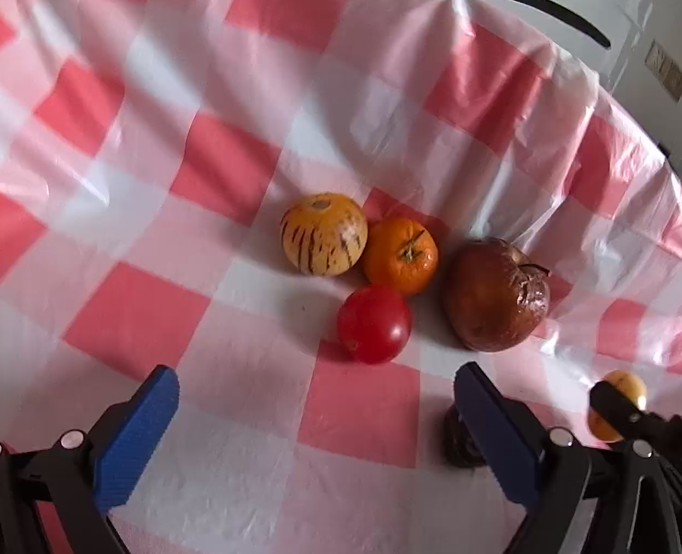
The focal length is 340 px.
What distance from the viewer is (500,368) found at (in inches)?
7.72

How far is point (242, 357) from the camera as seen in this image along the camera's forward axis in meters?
0.143

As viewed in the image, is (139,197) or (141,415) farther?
(139,197)

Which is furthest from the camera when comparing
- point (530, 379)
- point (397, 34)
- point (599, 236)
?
point (530, 379)

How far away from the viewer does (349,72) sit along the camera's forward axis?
0.144m

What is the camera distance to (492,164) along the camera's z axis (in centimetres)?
16.0

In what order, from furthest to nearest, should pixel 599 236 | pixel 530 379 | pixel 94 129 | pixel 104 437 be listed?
1. pixel 530 379
2. pixel 599 236
3. pixel 94 129
4. pixel 104 437

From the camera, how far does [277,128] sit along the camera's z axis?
167mm

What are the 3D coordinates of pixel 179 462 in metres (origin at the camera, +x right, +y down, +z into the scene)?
(-0.059, 0.070, 0.102)

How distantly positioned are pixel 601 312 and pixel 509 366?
0.106 meters

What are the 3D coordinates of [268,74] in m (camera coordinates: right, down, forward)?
(-0.036, -0.104, 0.148)

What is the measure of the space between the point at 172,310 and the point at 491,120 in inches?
7.21

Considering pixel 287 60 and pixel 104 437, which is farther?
pixel 287 60

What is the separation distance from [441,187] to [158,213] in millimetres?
165

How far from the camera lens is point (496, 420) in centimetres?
8.1

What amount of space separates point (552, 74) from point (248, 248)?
19.2 cm

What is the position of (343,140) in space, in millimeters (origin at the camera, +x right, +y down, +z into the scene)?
(2, -74, 172)

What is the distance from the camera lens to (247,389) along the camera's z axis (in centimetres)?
13.3

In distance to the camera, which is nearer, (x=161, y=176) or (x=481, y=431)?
(x=481, y=431)

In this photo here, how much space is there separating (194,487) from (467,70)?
213 mm

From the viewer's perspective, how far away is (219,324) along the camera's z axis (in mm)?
150

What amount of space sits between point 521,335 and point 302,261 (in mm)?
128

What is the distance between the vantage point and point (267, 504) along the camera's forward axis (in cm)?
10.3
